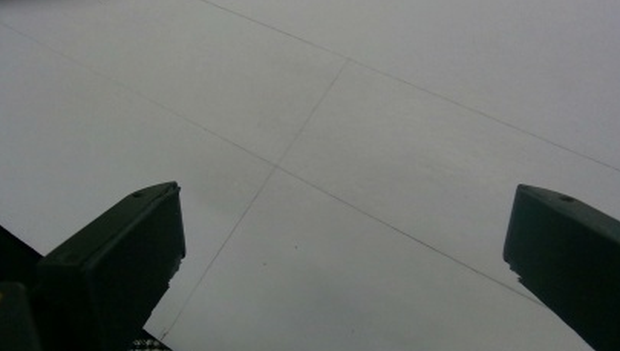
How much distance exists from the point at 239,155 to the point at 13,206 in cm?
13.7

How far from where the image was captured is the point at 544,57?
22.3 centimetres

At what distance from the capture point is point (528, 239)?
0.087 meters

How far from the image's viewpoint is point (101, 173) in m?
0.202

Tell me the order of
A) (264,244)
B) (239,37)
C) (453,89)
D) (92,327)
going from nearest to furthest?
(92,327)
(264,244)
(453,89)
(239,37)

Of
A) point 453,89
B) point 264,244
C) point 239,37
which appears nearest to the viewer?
point 264,244

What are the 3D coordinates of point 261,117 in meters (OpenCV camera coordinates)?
(-0.031, -0.037, 0.214)

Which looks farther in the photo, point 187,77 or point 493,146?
point 187,77

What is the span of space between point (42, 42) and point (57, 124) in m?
0.079

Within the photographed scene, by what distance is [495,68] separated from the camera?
0.221m

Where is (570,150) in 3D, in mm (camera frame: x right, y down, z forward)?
(155, -15, 196)

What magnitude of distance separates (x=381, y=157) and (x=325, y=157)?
3.4 centimetres

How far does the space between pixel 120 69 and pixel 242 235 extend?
0.152m

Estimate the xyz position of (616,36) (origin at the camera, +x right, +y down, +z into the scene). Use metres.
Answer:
(0.210, -0.096, 0.227)

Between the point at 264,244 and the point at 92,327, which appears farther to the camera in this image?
the point at 264,244

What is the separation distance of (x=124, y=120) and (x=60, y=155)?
44 millimetres

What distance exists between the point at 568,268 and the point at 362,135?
141mm

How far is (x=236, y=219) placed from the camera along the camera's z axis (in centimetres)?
18.8

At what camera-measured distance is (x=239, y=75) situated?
0.745 ft

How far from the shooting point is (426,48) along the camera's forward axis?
0.754 ft

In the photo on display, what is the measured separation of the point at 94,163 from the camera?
20.6 centimetres

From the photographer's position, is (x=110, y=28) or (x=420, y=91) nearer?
(x=420, y=91)

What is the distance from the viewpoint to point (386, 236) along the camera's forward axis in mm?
181
